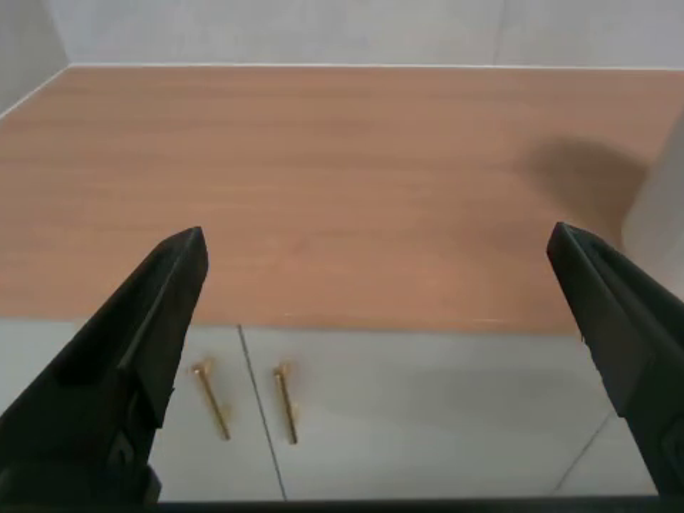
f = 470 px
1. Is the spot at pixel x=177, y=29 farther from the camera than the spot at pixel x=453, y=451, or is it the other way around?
the spot at pixel x=177, y=29
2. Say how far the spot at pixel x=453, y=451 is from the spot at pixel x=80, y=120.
71.4 centimetres
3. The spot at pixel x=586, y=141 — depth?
63.8 centimetres
